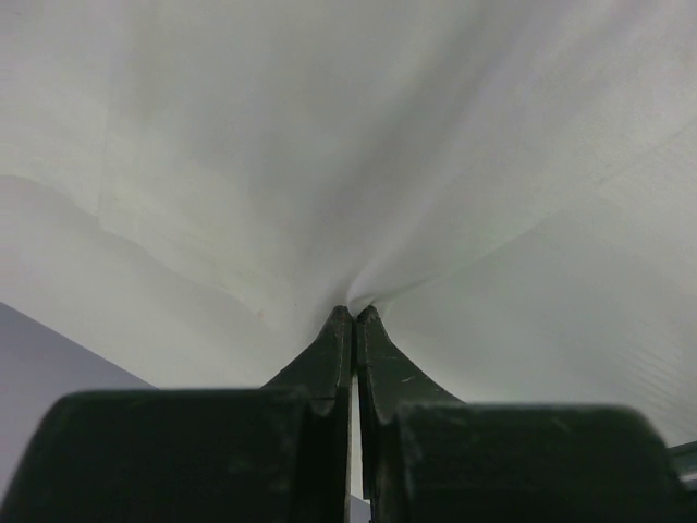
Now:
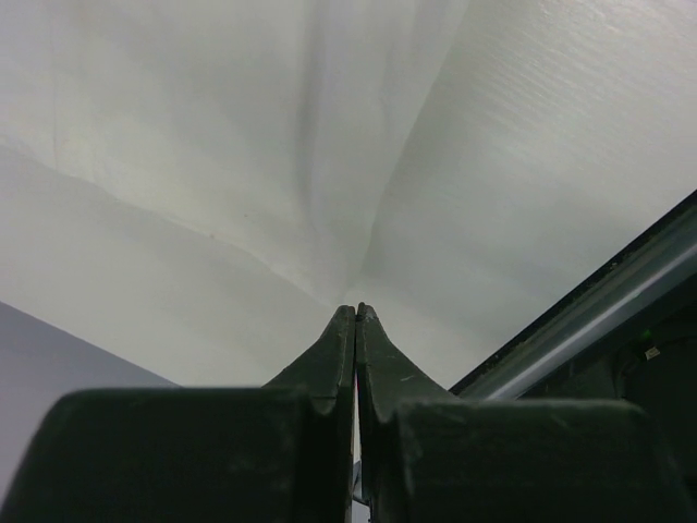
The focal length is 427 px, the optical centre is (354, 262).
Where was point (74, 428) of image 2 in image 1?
on the gripper
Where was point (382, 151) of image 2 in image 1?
[520, 269]
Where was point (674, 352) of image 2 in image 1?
moved
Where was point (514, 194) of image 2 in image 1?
[679, 335]
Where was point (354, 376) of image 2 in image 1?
on the gripper
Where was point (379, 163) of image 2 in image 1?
[512, 280]
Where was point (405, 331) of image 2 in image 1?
hidden
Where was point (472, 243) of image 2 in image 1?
[604, 370]
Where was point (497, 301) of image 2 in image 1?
hidden
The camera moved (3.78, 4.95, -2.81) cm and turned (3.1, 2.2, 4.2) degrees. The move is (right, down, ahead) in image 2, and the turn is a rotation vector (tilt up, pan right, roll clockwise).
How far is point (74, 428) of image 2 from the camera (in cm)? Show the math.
Same point in image 1: it moves with the camera, so can't triangulate
Estimated depth: about 3.3 cm
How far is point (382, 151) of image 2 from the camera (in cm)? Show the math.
Same point in image 1: (520, 269)
Lens distortion: small
Corrected for the turn = (520, 269) rotated by (-3.1, -2.2, -4.2) degrees = (503, 280)
Parallax in y = 280 - 151 = 129 px
Pixels from centre = 280 - 262 = 18 px
Depth = (focal length * move down - pixels from centre * move ahead) / parallax = (427 * 4.95 - 18 * (-2.81)) / 129 = (2113.65 - (-50.58)) / 129 = 2164.23 / 129 = 16.8 cm
